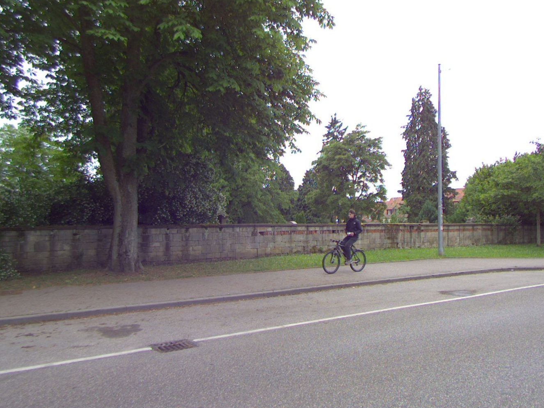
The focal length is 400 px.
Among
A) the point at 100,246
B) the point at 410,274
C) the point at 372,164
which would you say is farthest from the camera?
the point at 372,164

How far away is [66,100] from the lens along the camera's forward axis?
1395 centimetres

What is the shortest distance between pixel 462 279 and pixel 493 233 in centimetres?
1815

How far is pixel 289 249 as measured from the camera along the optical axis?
1716cm

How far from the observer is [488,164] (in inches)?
1272

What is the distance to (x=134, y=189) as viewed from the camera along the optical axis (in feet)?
40.1

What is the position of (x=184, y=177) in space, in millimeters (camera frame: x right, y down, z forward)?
(-3169, -926, 14703)

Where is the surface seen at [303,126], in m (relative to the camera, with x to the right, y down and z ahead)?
(1.06, -2.54, 13.85)

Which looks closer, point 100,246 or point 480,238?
point 100,246

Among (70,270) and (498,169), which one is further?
(498,169)

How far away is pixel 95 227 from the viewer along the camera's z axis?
43.1 ft

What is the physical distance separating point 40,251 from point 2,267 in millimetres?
1041

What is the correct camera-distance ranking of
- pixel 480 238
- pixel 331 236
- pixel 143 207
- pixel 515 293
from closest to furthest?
1. pixel 515 293
2. pixel 143 207
3. pixel 331 236
4. pixel 480 238

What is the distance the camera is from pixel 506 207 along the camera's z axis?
2900 cm

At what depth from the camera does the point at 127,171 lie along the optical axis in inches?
470

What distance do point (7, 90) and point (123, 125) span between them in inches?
124

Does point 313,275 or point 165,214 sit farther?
point 165,214

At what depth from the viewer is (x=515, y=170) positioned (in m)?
24.8

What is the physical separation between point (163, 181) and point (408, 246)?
1266 cm

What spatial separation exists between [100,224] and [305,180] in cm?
5934

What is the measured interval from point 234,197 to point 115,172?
25.8 meters

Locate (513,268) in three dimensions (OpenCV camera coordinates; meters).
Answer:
(8.17, 2.11, 13.67)

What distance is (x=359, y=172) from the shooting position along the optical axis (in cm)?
6058
